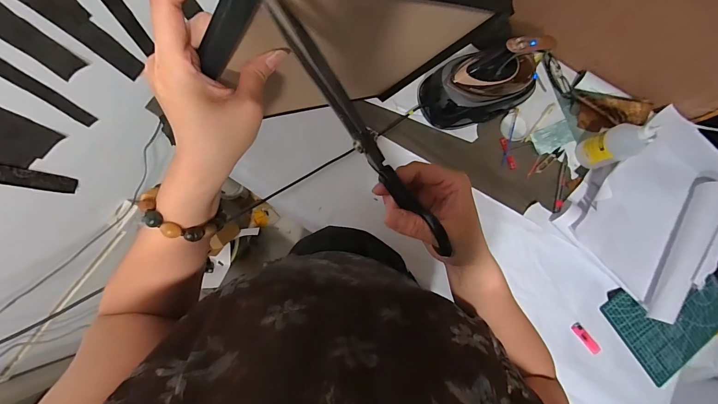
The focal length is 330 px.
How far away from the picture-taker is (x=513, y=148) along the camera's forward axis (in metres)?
0.843

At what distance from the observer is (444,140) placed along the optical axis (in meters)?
0.853

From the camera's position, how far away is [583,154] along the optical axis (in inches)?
33.03

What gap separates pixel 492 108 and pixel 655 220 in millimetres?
477

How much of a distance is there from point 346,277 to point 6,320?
840 millimetres

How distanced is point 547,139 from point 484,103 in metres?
0.213

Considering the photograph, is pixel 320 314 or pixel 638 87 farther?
pixel 638 87

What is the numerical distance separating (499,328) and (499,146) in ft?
1.951

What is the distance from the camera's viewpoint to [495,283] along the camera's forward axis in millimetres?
343

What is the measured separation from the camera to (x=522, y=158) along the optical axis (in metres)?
0.841

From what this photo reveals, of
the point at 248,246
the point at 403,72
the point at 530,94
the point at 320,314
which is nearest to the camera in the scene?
the point at 320,314

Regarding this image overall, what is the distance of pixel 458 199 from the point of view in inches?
11.77

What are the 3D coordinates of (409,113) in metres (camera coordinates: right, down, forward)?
(0.127, -0.219, 0.824)

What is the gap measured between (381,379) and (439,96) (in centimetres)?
72.1

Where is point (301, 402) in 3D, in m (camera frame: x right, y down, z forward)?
(-0.034, 0.120, 0.198)

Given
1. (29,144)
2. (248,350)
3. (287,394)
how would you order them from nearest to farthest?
(287,394) < (248,350) < (29,144)

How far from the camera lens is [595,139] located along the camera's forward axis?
2.572 ft

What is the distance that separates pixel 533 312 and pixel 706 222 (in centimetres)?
43.7

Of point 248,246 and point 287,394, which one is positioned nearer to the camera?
point 287,394

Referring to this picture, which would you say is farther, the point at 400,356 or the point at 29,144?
the point at 29,144

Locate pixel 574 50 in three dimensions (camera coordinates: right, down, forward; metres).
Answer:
(0.571, -0.402, 0.880)

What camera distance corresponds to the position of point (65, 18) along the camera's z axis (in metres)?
0.553

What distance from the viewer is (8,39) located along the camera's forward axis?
0.517 meters
